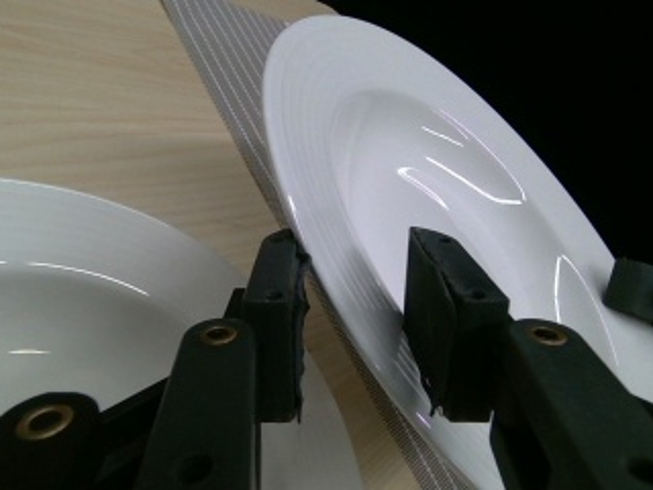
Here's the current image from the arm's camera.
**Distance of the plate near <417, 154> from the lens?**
Somewhere near 21 centimeters.

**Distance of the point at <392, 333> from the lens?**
I'd say 10 centimeters.

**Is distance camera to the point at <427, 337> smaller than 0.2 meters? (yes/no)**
yes

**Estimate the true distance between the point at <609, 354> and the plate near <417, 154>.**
Approximately 12 centimeters.

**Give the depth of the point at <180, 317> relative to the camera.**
16 centimeters or so.

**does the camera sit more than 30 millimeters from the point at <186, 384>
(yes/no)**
yes

